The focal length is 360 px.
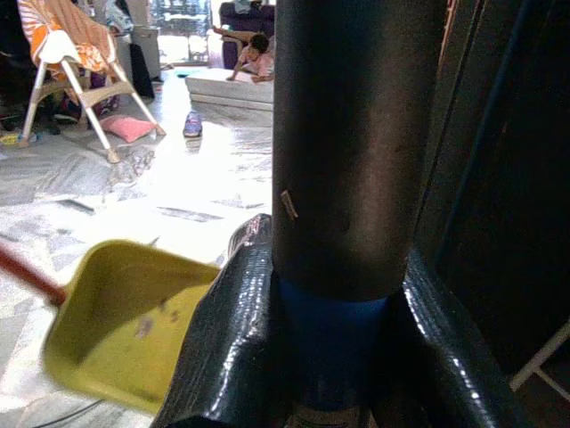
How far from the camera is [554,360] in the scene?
35.01 inches

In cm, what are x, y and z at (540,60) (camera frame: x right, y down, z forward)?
(38.1, -22.2, 54.2)

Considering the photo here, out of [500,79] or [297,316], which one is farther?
[500,79]

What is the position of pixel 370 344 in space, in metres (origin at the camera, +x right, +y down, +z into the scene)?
(0.015, 0.024, 0.064)

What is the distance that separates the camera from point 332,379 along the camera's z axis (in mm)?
65

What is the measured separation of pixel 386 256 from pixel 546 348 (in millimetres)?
1051

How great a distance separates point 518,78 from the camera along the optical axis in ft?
1.80

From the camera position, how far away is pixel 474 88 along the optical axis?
0.54m

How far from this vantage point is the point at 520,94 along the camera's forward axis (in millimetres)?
567

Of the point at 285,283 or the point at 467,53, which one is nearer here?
the point at 285,283

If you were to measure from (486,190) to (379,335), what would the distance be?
69.0cm

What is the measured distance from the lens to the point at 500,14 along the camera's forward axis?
48.7cm

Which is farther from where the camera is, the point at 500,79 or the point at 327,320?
the point at 500,79

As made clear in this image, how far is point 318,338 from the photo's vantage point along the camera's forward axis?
0.202ft

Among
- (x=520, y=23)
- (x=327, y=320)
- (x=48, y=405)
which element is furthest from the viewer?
(x=48, y=405)

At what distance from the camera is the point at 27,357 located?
1.01m

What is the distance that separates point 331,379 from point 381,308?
0.054ft

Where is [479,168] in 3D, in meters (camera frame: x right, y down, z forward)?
(0.336, -0.071, 0.624)

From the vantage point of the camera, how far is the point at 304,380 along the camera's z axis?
0.07 meters

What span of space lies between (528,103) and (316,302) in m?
0.67

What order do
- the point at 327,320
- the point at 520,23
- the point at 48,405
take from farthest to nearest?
the point at 48,405 > the point at 520,23 > the point at 327,320

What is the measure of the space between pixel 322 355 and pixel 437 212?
654mm
